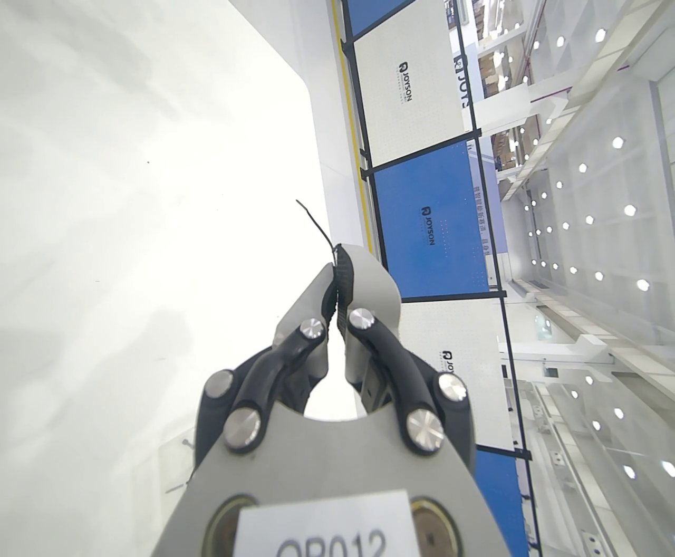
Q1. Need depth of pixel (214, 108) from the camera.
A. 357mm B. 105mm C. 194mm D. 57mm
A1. A. 357mm

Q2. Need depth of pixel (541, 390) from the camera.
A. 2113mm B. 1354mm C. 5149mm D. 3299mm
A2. C. 5149mm

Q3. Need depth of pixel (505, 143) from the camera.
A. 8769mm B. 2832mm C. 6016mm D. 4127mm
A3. C. 6016mm

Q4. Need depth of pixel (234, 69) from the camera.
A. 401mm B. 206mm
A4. A. 401mm

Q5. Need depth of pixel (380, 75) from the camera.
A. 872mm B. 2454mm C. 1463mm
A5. B. 2454mm

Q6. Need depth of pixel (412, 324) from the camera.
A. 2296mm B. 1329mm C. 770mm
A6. A. 2296mm

